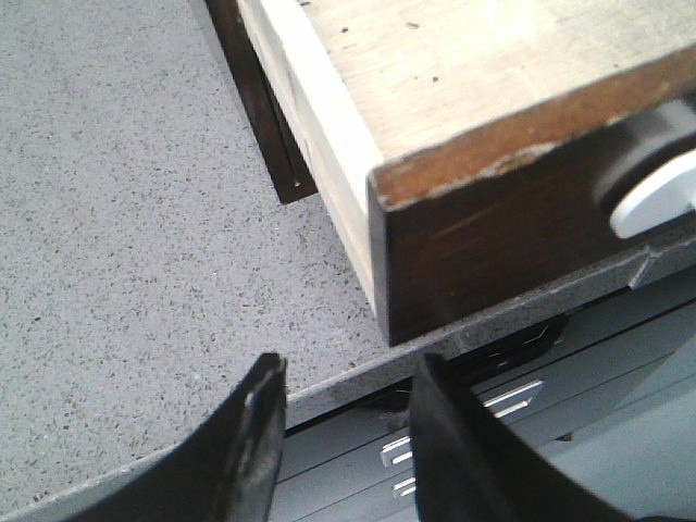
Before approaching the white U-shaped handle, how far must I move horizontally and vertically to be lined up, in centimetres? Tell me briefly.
Just 6.6 cm right and 4.1 cm up.
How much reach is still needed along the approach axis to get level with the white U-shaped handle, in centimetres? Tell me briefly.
I'd say 0.9 cm.
